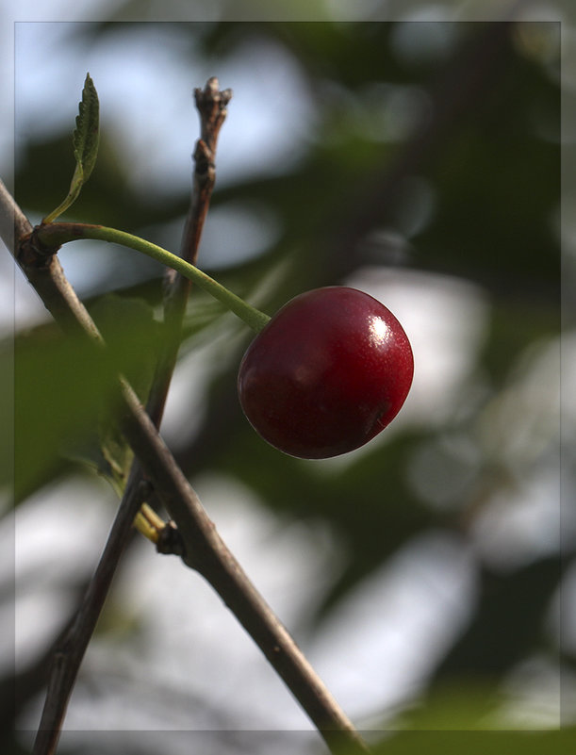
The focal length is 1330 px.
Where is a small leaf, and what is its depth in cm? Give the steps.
Pixel: (82, 145)
Edges: (52, 221), (90, 75)
Apparent size = √((90 − 52)² + (221 − 75)²) = 151 px
True size ≈ 1.7 cm
Distance = focal length × true size / apparent size = 1330 × 1.7 / 151 = 15.0 cm
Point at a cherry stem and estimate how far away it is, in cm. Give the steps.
Pixel: (156, 253)
Edges: (37, 226), (269, 317)
Apparent size = √((269 − 37)² + (317 − 226)²) = 249 px
True size ≈ 2.8 cm
Distance = focal length × true size / apparent size = 1330 × 2.8 / 249 = 15.0 cm
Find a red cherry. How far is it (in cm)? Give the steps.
Pixel: (326, 372)
Edges: (258, 433), (392, 314)
Apparent size = √((392 − 258)² + (433 − 314)²) = 179 px
True size ≈ 2.1 cm
Distance = focal length × true size / apparent size = 1330 × 2.1 / 179 = 15.6 cm
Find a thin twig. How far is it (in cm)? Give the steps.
Pixel: (156, 403)
Edges: (48, 752), (222, 92)
Apparent size = √((222 − 48)² + (752 − 92)²) = 683 px
True size ≈ 8.5 cm
Distance = focal length × true size / apparent size = 1330 × 8.5 / 683 = 16.6 cm
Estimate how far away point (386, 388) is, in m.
0.16
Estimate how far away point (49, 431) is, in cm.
9.5
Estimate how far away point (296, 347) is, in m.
0.16
